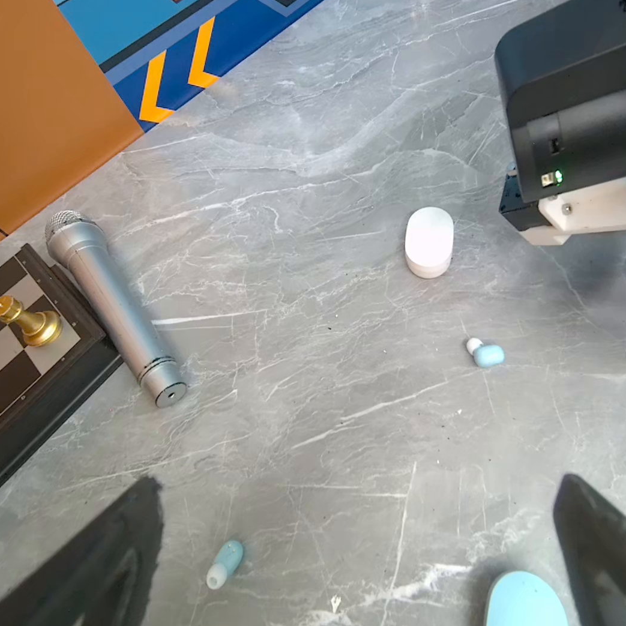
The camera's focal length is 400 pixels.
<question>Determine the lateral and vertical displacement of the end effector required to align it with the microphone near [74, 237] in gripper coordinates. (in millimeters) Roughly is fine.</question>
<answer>left by 267, down by 61</answer>
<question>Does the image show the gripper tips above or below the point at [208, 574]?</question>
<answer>above</answer>
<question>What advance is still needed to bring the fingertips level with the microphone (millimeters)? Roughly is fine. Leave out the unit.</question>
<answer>300</answer>
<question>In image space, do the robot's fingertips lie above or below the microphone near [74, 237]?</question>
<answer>below</answer>
